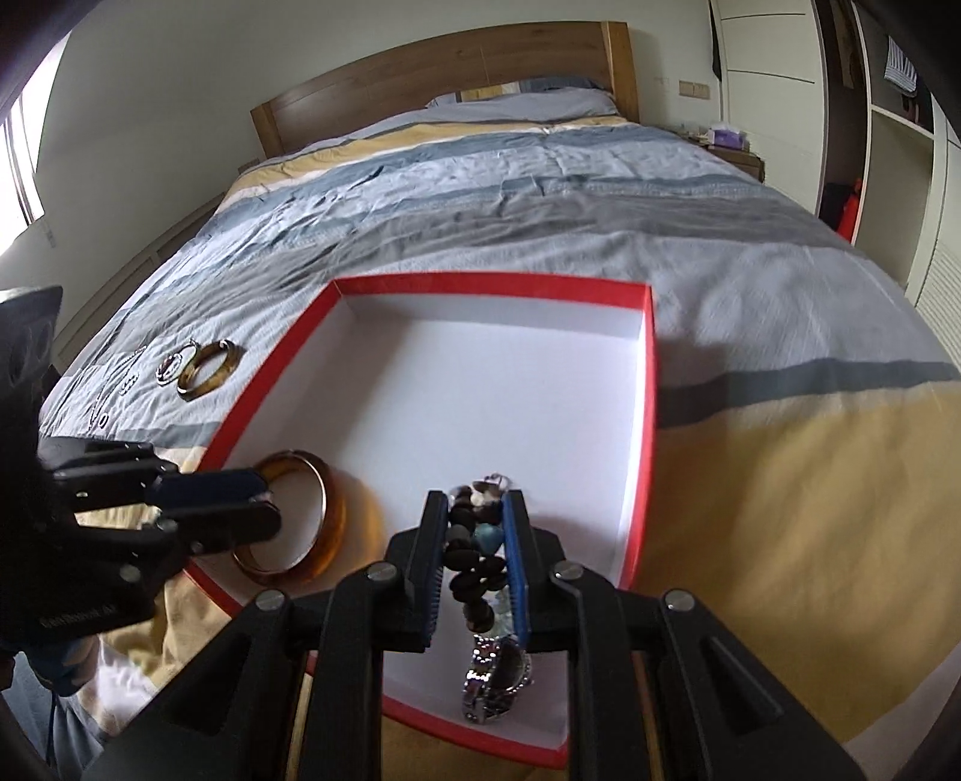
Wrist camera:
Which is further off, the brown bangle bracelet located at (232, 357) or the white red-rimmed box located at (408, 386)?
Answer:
The brown bangle bracelet
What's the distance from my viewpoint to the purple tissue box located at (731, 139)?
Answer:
993 mm
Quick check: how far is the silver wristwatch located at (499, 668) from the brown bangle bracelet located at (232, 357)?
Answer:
325 mm
